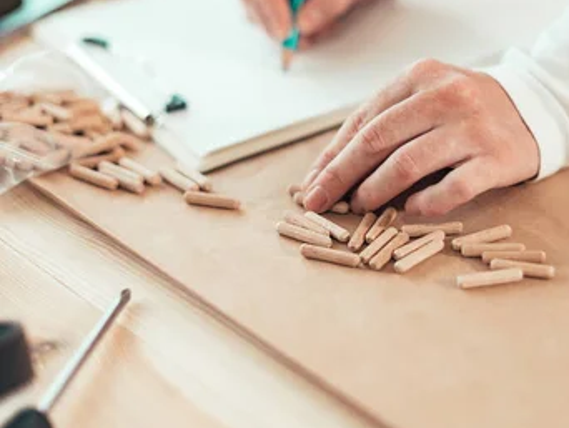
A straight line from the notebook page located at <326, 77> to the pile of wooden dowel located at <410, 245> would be 0.165 metres long.
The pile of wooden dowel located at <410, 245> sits 0.778 metres from the camera.
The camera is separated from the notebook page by 0.915 metres.
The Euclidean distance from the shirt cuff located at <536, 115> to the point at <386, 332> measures 0.155 metres.
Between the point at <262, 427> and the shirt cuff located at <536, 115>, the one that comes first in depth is the point at <262, 427>.
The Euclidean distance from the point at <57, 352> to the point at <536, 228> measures 0.240 metres.
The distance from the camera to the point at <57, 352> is 0.732 metres.
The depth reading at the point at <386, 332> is 0.733 metres.
